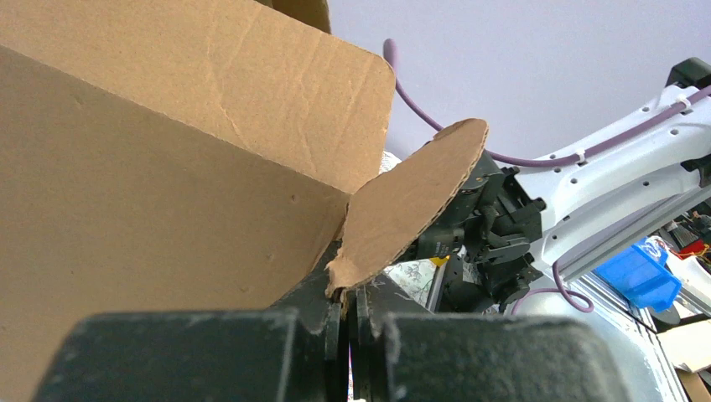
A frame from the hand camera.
depth from camera for point (461, 47)
[A] 73.4 inches
[B] 26.7 inches
[C] 44.3 inches
B
Is point (553, 156) farther from the camera than point (254, 201)?
[A] Yes
[B] No
A
between point (468, 287) and point (490, 57) which is further from camera
[A] point (490, 57)
[B] point (468, 287)
A
Compute the depth of point (417, 75) in camera coordinates.
[A] 42.4 inches
[B] 28.8 inches
B
Guess how far point (582, 314) is from the lens.
[A] 46.1 inches
[B] 29.1 inches
B
